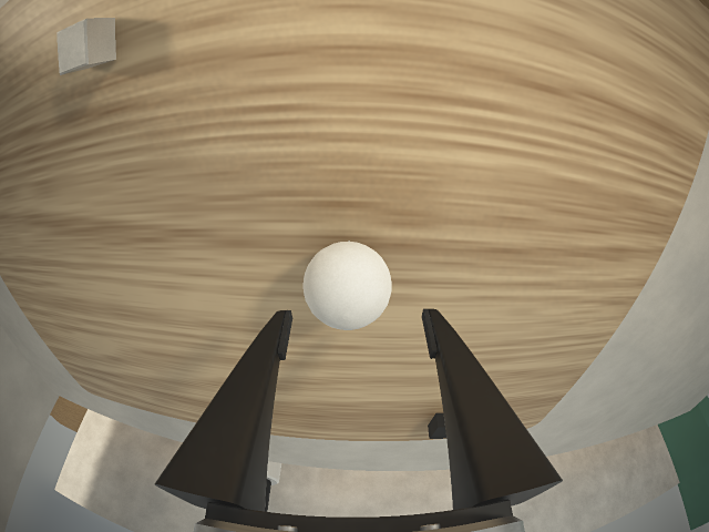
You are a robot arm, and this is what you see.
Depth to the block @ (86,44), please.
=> About 7.7 cm
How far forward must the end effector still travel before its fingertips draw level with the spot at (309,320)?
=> About 4.1 cm
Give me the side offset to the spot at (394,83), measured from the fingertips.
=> 1.6 cm to the right
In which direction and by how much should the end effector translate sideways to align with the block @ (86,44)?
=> 11.7 cm to the left
